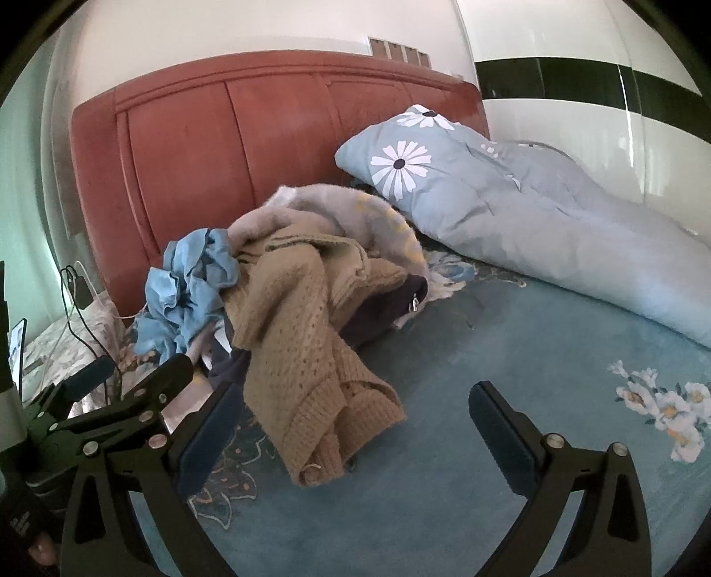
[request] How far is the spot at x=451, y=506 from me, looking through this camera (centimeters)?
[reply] 15.2
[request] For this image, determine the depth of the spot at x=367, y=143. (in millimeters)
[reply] 563
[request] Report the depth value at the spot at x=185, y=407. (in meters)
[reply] 0.255
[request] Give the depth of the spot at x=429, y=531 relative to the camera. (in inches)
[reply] 5.5
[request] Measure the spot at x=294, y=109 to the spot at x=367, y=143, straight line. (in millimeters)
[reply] 218
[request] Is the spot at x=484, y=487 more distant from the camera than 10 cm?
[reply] Yes.
